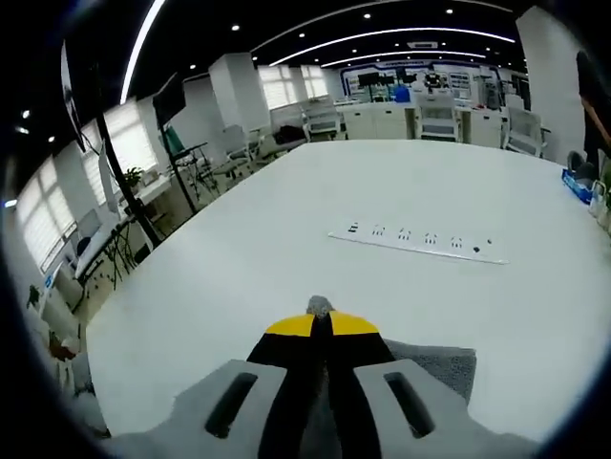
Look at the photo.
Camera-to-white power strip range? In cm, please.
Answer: 26.9 centimetres
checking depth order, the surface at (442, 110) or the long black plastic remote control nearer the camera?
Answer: no long black plastic remote control in this image
